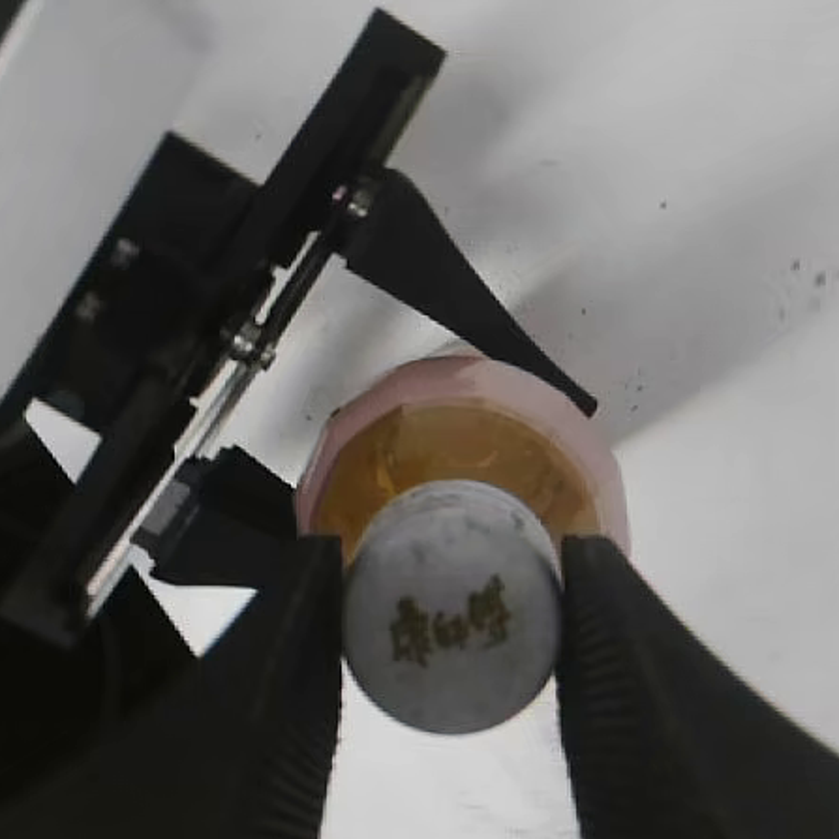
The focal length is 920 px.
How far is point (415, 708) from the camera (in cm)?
11.1
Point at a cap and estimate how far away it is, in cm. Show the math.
Location: (449, 624)
Edges: (451, 481), (451, 734)
Size in pixels = 734 − 481 = 253 px
True size ≈ 3.0 cm
Depth = focal length × true size ÷ size in pixels = 920 × 3.0 ÷ 253 = 10.9 cm
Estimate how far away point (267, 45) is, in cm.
32.0
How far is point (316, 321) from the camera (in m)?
0.330
